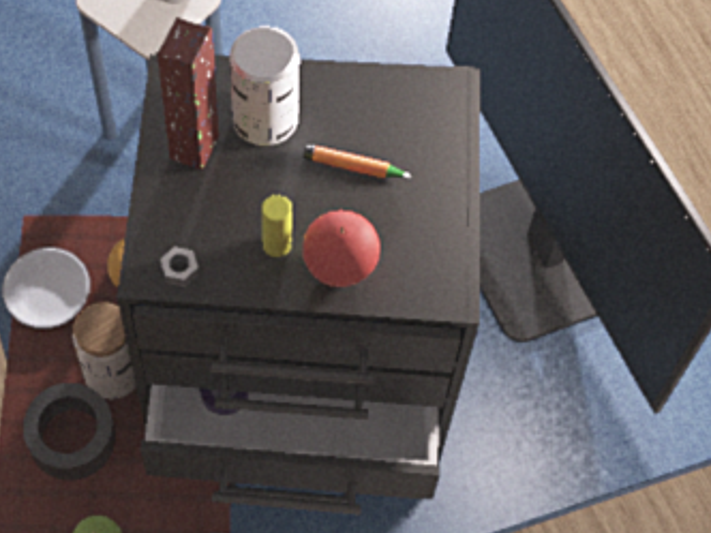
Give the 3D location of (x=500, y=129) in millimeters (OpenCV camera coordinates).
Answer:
(185, -178, 1910)

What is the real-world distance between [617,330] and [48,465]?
707 mm

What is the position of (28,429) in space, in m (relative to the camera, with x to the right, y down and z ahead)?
(-0.407, 0.206, 1.786)

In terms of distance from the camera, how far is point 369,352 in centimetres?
144.3

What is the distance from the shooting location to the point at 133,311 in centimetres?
140.0

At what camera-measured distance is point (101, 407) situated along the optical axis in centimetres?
180.4

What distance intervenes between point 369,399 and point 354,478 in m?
0.09

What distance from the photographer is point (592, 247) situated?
1765mm

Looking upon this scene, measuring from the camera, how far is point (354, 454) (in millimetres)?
1631

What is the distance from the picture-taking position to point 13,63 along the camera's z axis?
6.860ft

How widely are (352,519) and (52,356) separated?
0.44m

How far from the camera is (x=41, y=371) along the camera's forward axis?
1.87 meters

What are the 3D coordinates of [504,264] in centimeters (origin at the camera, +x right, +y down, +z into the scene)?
(19.4, -0.4, 196.7)

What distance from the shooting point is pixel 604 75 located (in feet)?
5.15

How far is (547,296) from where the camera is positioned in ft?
6.39
